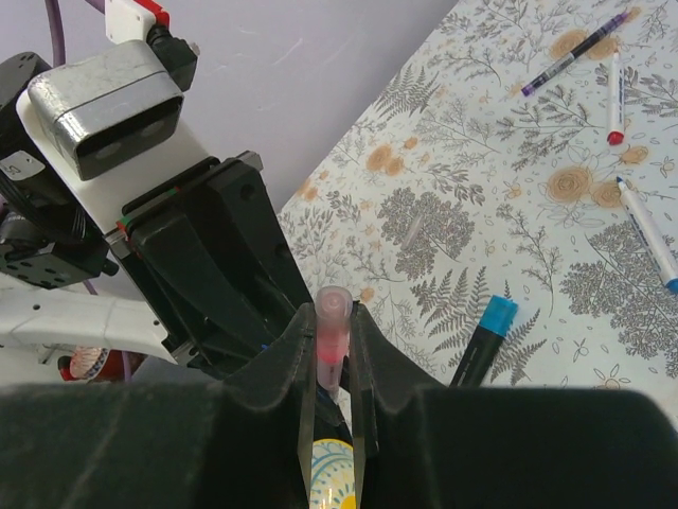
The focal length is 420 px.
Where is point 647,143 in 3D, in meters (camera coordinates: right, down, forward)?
(0.270, -0.101, 0.359)

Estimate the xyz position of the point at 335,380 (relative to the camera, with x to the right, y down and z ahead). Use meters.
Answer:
(-0.002, 0.054, 0.184)

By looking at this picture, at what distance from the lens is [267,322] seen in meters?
0.20

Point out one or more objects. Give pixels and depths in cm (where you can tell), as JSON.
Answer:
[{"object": "translucent pink pen cap", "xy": [333, 304], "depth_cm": 13.6}, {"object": "clear cap", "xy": [411, 228]}]

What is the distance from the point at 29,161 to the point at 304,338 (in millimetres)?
177

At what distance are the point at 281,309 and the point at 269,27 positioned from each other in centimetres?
54.4

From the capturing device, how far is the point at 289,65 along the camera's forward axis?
25.27 inches

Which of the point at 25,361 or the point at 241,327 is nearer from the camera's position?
the point at 241,327

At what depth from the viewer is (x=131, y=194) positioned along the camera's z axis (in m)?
0.17

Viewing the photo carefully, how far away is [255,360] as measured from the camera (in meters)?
0.09

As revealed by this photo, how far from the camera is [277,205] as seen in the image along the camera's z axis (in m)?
0.79

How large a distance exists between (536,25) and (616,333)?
389 millimetres

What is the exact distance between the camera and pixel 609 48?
42.2 cm

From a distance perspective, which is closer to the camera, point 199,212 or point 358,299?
point 199,212

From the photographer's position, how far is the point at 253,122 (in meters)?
0.68

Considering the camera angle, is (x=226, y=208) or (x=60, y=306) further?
(x=60, y=306)

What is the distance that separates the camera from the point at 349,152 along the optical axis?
0.67 metres

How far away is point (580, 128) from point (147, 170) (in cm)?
40.6
